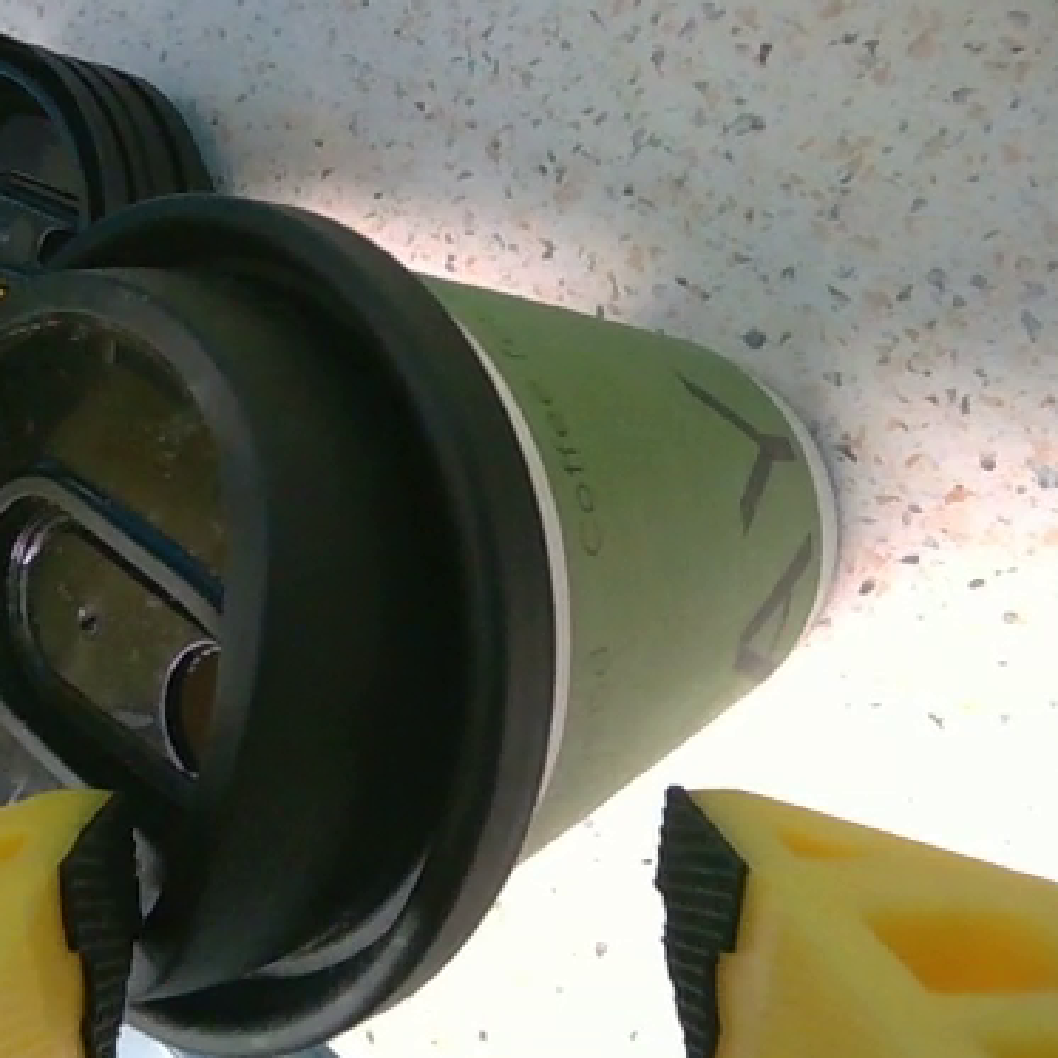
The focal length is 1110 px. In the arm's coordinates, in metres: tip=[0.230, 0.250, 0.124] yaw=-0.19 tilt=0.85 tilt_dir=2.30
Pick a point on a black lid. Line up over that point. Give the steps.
Black lid: pixel (234, 591)
Going straight down, the gripper lands at: (395, 843)
Offset right in the picture ≈ -0.003 m
Offset up in the picture ≈ 0.023 m
Picture right, in the arm's axes = (cos(yaw), sin(yaw)) = (cos(-0.19), sin(-0.19)) = (0.982, -0.189)
Picture up, in the arm's axes = (-sin(yaw), cos(yaw)) = (0.189, 0.982)
Move = offset right × picture right + offset up × picture up = -0.003 × (0.982, -0.189) + 0.023 × (0.189, 0.982) = (0.001, 0.023) m
Target = tip + move = (0.230, 0.250) + (0.001, 0.023) = (0.231, 0.273) m
Length of the move = √(0.001² + 0.023²) = 0.023 m
Lined up before the move (within 0.02 m)? 0.023 ≥ 0.02, so no
